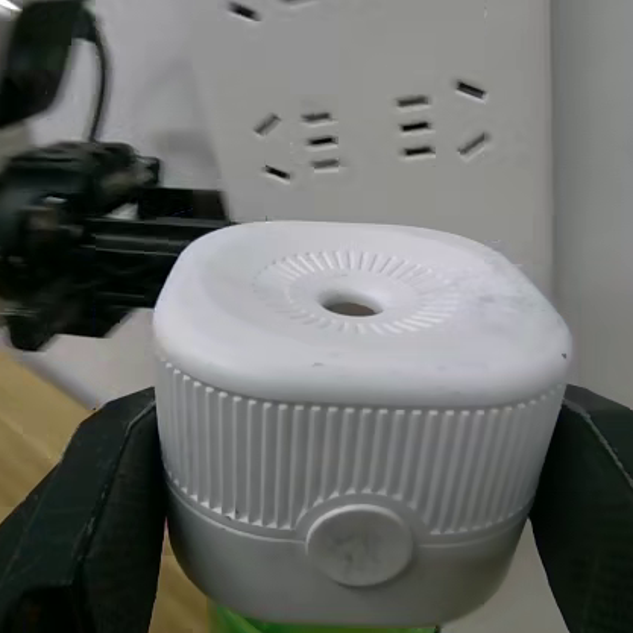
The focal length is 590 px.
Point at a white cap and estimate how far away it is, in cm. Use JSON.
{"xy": [362, 378], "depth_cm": 6.5}
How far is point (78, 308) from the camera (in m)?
0.19
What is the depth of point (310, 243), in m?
0.11
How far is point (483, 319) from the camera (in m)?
0.08
